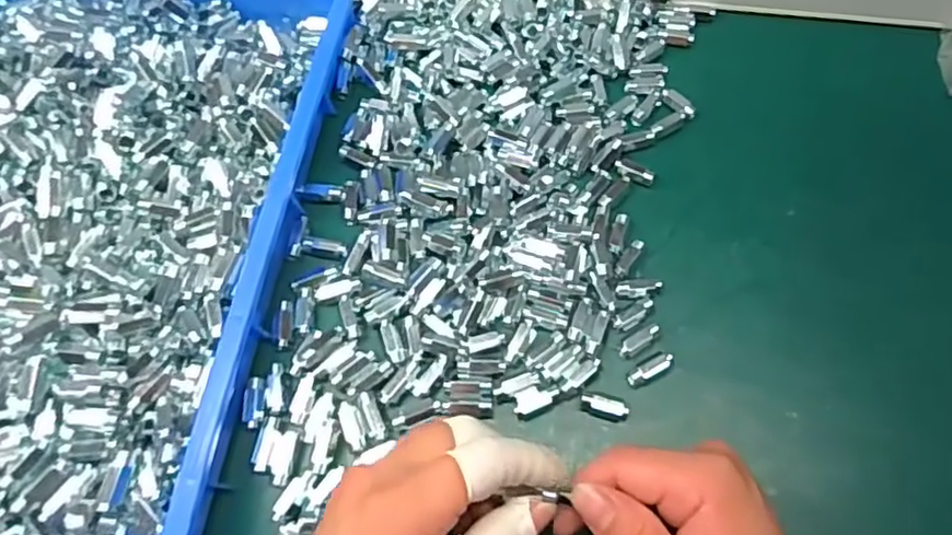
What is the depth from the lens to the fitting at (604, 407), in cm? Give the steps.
Opposite edges: (579, 400), (629, 414)
True span across the view ≈ 2.9 cm
Span in pixels = sqrt((629 - 579)^2 + (414 - 400)^2) = 52 px
Focal length ≈ 680 px
Depth = focal length * true span / span in pixels = 680 * 2.9 / 52 = 37.9 cm
